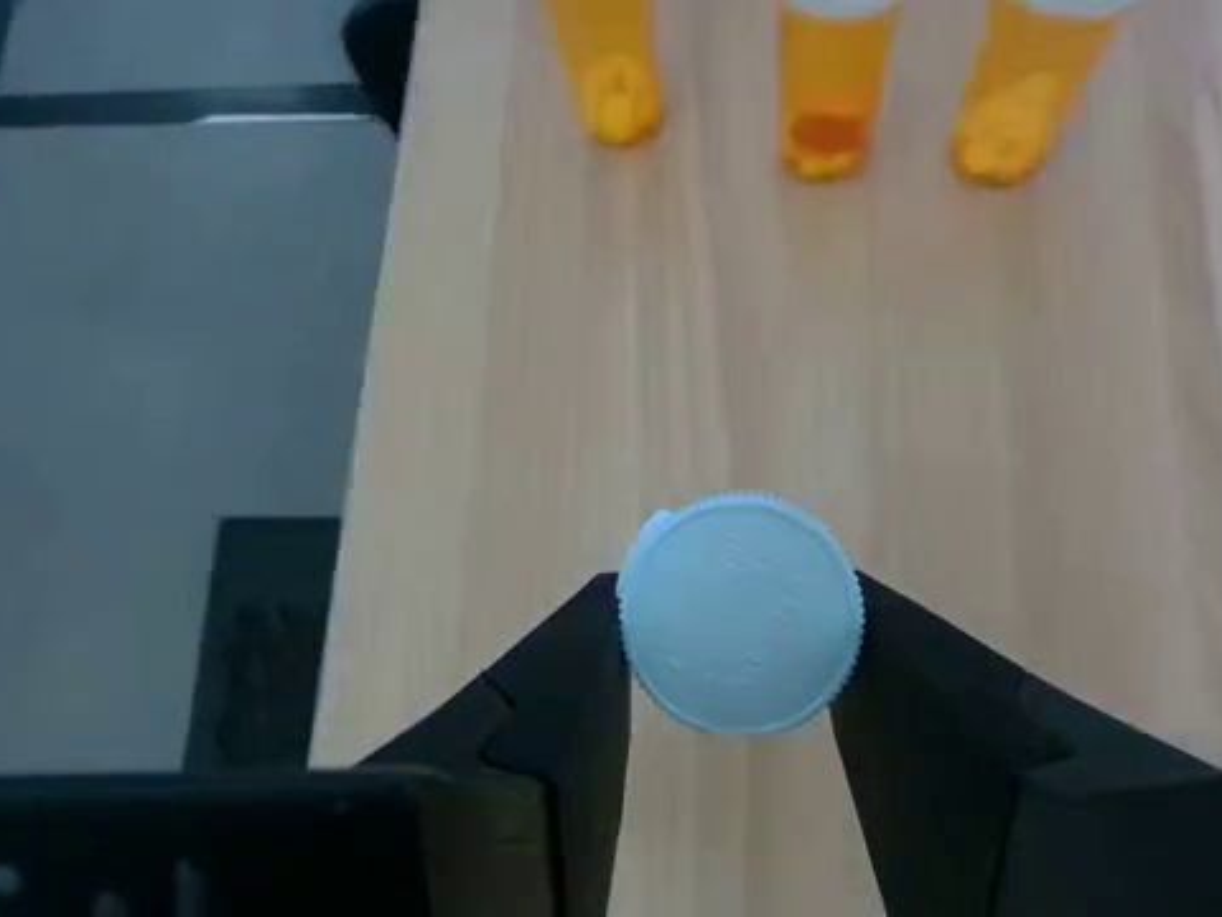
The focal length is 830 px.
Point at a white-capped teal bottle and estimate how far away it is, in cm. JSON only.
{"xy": [739, 612], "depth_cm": 8.6}
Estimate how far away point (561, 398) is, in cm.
19.1
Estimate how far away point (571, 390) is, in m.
0.19
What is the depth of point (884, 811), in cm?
8.3
